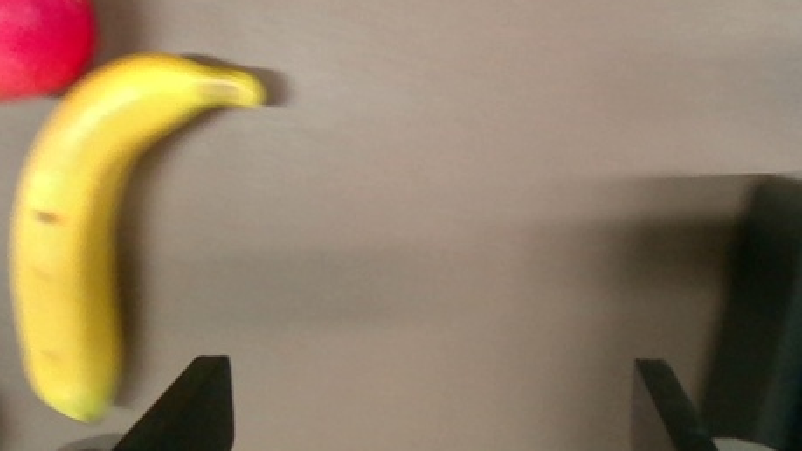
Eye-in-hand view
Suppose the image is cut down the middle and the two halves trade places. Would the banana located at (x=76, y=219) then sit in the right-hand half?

yes

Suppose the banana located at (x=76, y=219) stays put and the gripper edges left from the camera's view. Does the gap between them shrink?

yes

